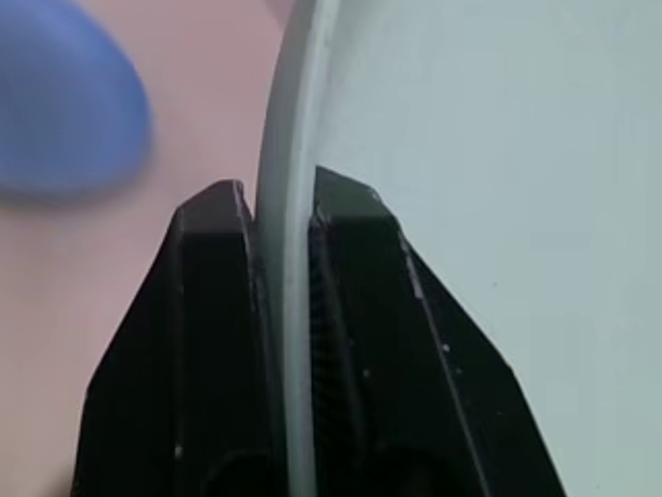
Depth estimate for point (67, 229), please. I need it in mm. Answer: 378 millimeters
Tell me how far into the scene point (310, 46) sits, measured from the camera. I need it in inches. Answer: 3 inches
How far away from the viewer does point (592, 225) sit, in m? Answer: 0.16 meters
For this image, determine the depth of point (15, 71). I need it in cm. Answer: 43 centimeters
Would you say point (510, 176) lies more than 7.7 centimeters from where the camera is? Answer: yes
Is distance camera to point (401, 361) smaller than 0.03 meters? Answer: no
